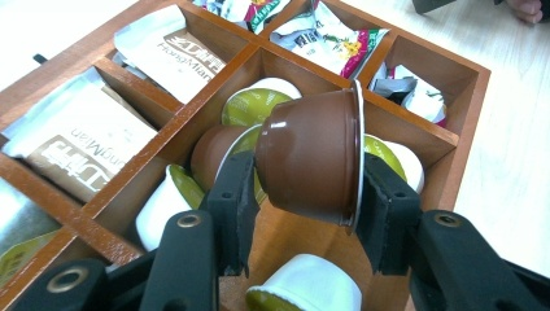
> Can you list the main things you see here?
Wooden divided box, capsules, packets, gripper, part of a hand
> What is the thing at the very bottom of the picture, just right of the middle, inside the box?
A white and green capsule
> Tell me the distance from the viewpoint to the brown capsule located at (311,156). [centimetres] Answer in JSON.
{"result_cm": 8}
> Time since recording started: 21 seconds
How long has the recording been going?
21 seconds
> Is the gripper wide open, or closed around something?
Closed around something
